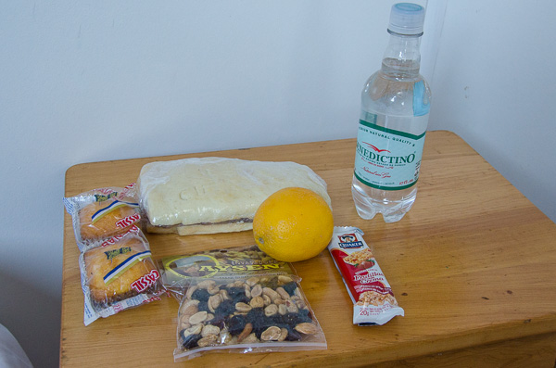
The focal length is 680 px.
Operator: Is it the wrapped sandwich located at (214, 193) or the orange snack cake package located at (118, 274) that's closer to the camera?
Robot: the orange snack cake package
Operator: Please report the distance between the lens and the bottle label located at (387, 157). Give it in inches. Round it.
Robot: 26 inches
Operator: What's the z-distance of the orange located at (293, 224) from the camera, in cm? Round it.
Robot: 61 centimeters
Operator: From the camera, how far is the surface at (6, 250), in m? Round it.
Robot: 0.81 meters
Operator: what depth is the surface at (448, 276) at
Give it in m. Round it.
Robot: 0.63 meters
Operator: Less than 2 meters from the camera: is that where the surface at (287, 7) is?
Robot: yes
